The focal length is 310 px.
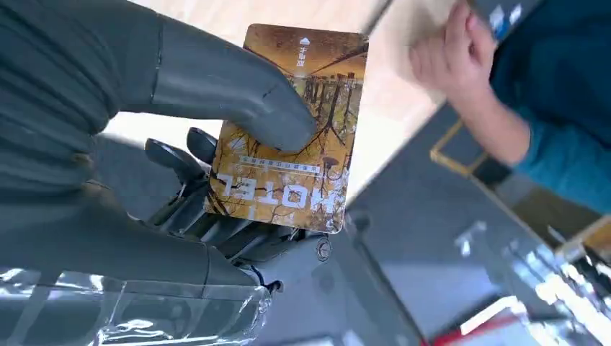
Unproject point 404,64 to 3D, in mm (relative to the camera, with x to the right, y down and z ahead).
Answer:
(134, -152, 424)

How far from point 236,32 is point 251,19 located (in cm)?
1.9

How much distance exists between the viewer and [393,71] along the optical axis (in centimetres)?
42.4

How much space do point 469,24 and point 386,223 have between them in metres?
2.12

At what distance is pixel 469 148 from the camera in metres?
2.15

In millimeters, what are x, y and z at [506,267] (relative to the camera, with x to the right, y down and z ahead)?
(1903, 874, 2929)

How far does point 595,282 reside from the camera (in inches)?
127.50

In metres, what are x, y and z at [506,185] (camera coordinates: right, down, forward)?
(1.693, 0.084, 2.619)

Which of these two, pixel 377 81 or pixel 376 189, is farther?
pixel 376 189

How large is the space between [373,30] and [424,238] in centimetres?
275.4

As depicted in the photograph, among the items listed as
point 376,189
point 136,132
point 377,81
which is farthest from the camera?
point 376,189

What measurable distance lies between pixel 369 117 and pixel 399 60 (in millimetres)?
89

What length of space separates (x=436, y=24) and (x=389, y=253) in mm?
2558

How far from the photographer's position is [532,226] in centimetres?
214.3

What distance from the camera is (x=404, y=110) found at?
48.4cm

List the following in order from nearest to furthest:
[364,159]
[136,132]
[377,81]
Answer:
[136,132] → [377,81] → [364,159]

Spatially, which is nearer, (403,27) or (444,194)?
(403,27)

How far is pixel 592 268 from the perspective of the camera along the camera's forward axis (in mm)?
3280

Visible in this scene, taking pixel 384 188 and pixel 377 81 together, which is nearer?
pixel 377 81

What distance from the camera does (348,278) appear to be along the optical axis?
1.36 m

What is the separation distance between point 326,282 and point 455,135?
4.344 ft

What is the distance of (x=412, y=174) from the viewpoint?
204.7 centimetres

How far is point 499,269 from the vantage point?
117.34 inches
